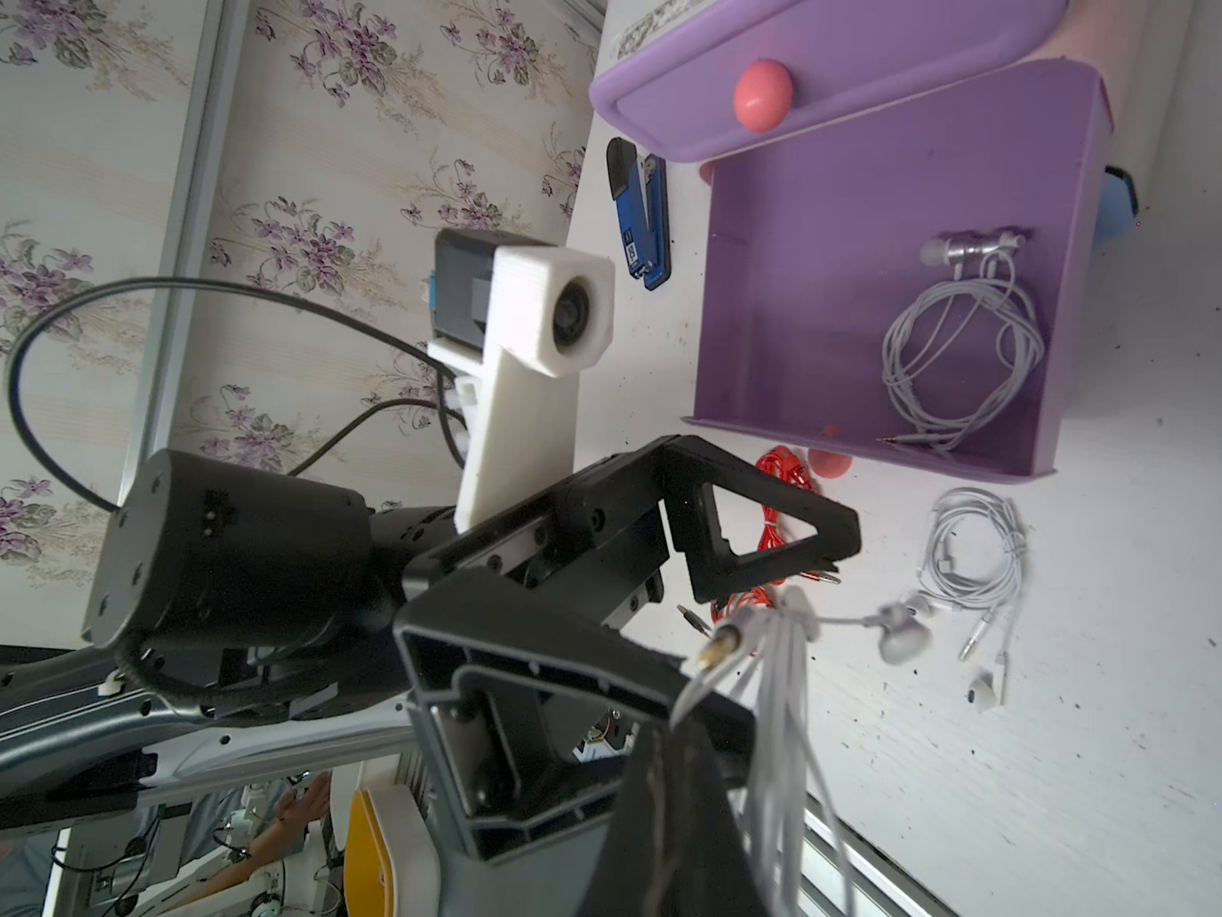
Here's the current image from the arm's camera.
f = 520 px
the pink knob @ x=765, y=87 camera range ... 20.4 centimetres
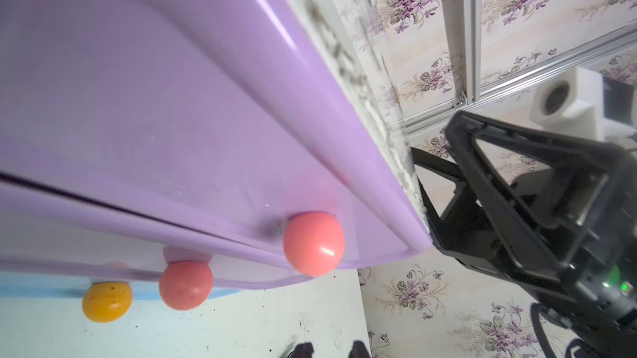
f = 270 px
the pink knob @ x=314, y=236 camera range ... 9.0 centimetres
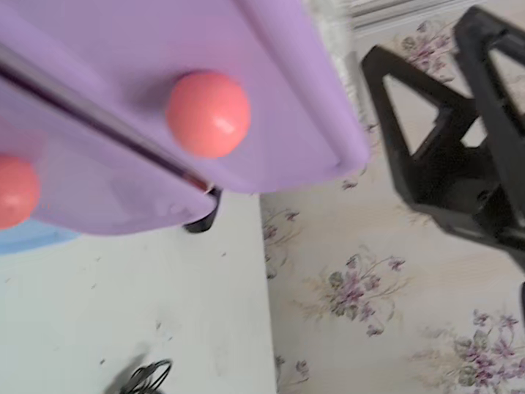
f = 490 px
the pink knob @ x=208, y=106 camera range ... 12.8 centimetres
